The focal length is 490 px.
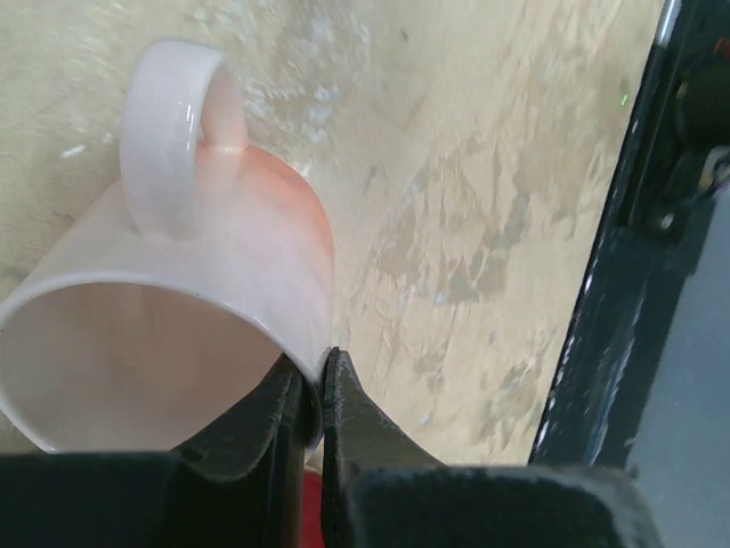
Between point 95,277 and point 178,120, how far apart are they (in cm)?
3.6

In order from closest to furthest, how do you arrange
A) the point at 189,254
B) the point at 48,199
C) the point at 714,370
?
the point at 189,254
the point at 48,199
the point at 714,370

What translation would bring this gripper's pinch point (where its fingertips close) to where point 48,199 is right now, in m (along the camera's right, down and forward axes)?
(-0.109, -0.055, 0.037)

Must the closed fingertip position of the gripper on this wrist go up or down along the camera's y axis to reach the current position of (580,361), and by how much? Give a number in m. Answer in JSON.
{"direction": "down", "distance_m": 0.039}

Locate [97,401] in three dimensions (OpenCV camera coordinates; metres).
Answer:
(-0.081, 0.038, 0.144)

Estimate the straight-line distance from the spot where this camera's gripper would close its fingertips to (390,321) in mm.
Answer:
133

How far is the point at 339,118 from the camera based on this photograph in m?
0.24

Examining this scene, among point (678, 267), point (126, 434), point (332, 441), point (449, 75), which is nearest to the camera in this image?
point (332, 441)

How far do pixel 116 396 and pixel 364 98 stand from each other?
0.18 metres

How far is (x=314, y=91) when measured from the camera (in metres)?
0.23

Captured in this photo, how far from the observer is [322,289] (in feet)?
0.45

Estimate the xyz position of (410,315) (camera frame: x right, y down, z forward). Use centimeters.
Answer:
(2.6, 2.4, 28.4)

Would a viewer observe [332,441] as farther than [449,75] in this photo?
No

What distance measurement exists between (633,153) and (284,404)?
346 mm

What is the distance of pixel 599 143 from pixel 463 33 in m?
0.13

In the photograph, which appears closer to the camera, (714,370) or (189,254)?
(189,254)

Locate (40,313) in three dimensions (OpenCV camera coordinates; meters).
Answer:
(-0.084, 0.010, 0.122)

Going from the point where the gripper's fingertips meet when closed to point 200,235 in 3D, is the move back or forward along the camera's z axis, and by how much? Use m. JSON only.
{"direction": "back", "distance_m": 0.038}

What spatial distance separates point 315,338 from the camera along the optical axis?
0.12 m

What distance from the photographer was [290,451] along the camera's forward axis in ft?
0.29

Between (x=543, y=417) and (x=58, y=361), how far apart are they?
32.3 cm

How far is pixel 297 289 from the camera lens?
123 mm

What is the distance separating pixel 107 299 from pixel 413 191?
0.560 ft

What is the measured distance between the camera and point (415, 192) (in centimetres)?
27.0

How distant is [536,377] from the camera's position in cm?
35.0

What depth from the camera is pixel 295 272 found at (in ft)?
0.41

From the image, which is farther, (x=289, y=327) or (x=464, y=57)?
(x=464, y=57)
